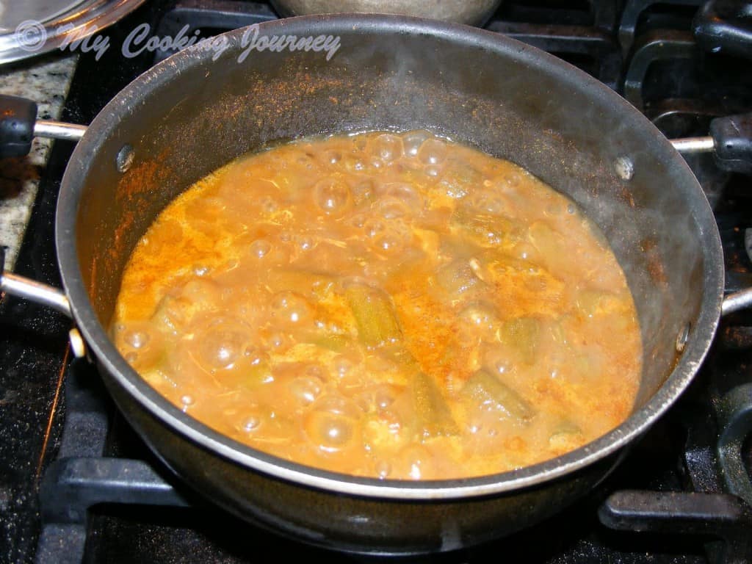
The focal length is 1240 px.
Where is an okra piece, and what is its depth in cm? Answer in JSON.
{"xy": [497, 396], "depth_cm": 46.6}
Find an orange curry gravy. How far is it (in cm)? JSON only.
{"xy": [383, 311], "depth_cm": 48.8}
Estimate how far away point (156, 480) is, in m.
0.43
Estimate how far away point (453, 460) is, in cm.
45.0
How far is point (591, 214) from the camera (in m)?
0.55
